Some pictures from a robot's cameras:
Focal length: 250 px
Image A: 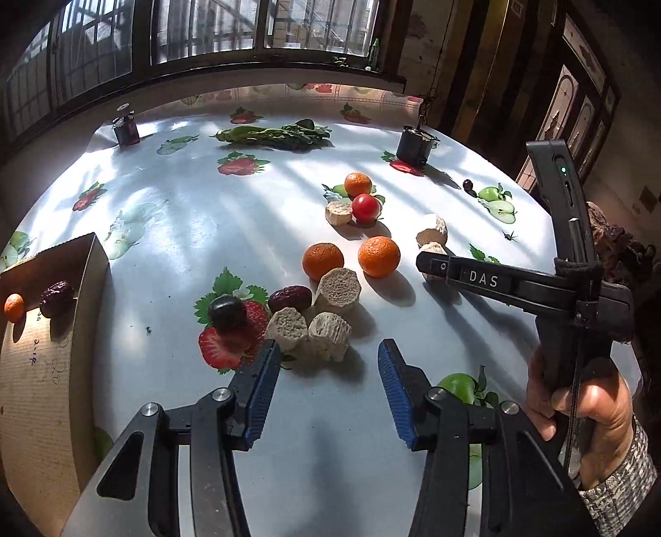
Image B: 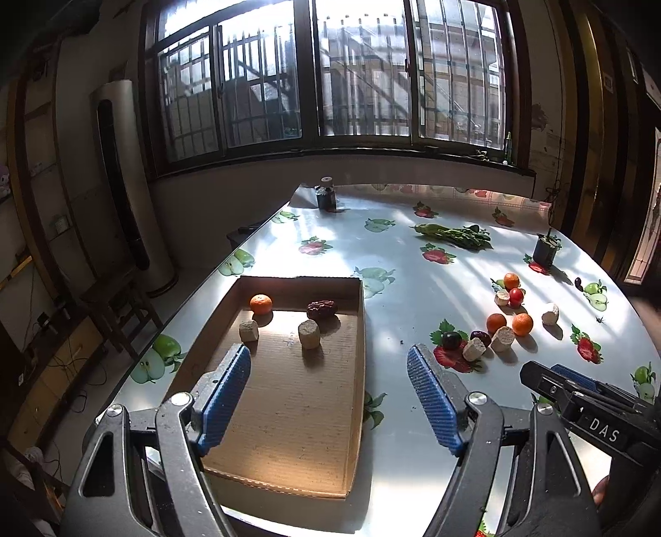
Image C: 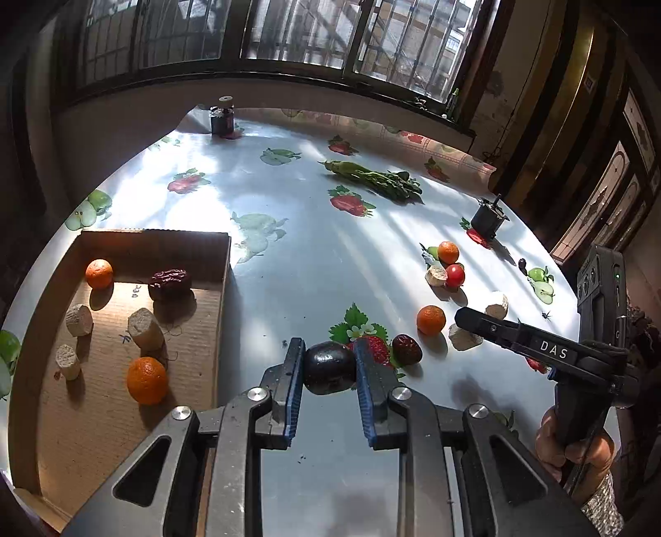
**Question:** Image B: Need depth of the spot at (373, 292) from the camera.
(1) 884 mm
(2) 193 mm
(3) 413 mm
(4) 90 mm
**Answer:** 3

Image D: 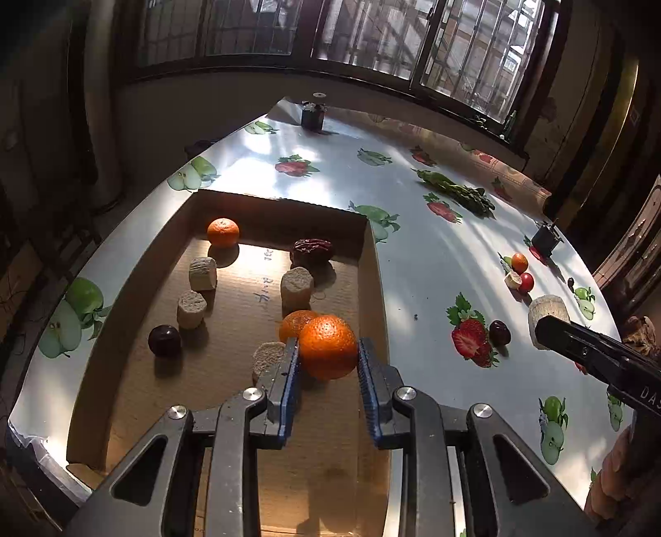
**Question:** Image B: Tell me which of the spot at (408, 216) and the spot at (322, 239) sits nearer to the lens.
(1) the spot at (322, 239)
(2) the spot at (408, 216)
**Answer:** 1

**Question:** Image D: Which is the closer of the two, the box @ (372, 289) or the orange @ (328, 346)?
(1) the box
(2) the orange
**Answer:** 2

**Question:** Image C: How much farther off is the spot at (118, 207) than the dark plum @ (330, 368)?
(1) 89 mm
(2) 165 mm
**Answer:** 2

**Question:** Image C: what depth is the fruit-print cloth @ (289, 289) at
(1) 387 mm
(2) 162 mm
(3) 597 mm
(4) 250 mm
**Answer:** 4

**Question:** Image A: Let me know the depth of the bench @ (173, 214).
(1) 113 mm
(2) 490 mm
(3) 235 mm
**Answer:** 3

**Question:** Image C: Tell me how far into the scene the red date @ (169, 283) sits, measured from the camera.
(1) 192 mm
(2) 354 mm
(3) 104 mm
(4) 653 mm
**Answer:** 1

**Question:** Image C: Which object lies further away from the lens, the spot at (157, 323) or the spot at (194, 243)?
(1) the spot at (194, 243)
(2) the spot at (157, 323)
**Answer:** 1

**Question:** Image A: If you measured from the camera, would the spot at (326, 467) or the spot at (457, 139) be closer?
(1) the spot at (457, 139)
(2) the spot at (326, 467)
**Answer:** 2

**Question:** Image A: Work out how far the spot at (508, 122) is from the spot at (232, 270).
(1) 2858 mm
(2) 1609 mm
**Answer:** 2

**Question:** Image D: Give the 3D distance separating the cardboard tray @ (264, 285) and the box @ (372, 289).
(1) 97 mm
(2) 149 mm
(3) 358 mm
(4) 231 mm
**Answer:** 1

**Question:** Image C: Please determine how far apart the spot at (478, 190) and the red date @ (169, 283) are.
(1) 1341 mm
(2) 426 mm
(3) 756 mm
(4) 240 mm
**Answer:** 3

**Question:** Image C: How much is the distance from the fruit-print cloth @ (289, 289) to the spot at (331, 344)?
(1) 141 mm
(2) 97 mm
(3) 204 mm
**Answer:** 1

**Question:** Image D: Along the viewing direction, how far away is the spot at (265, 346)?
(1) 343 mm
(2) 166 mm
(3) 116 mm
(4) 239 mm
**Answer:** 2

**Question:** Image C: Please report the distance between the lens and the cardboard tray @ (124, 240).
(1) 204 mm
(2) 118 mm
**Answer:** 1

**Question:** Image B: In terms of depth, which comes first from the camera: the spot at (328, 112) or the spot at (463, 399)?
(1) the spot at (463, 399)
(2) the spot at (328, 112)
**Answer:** 1

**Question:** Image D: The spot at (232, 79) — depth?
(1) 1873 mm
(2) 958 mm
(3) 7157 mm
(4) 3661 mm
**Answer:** 2

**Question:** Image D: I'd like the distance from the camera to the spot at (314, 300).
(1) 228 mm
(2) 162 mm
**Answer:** 1

